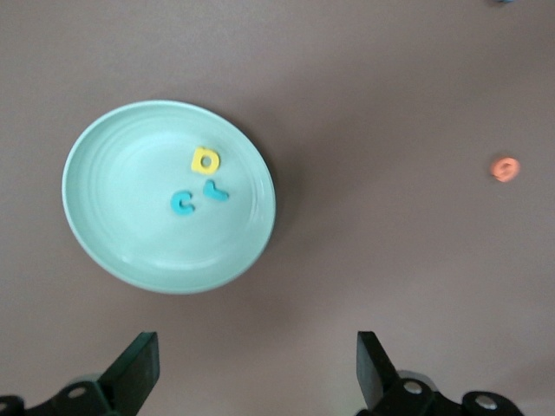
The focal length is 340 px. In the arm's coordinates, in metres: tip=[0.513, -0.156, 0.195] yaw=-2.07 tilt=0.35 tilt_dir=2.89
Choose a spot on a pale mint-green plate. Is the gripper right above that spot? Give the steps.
Pale mint-green plate: pixel (127, 164)
Where the gripper would land: (252, 196)
Error right in the image ≈ -0.117 m
Error up in the image ≈ 0.037 m
Image right, in the arm's axes = (cos(yaw), sin(yaw)) = (cos(-2.07), sin(-2.07)) = (-0.479, -0.878)
Image up, in the arm's axes = (-sin(yaw), cos(yaw)) = (0.878, -0.479)
Move = error right × image right + error up × image up = -0.117 × (-0.479, -0.878) + 0.037 × (0.878, -0.479) = (0.089, 0.085) m
Goal = tip + move = (0.513, -0.156) + (0.089, 0.085) = (0.602, -0.071) m
Distance to move = √(0.089² + 0.085²) = 0.123 m
Lined up (within 0.02 m)? 0.123 ≥ 0.02, so no
